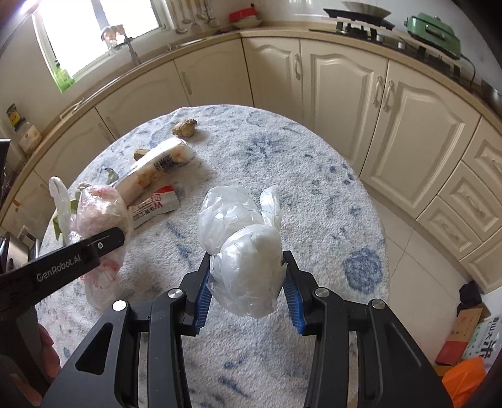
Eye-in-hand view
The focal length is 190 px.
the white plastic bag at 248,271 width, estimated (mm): 38
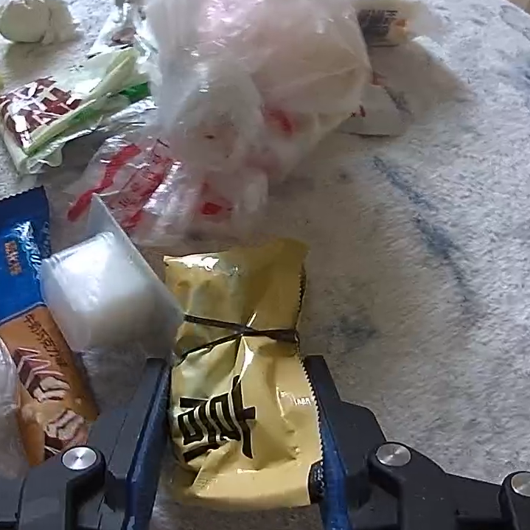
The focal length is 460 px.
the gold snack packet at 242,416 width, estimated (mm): 31
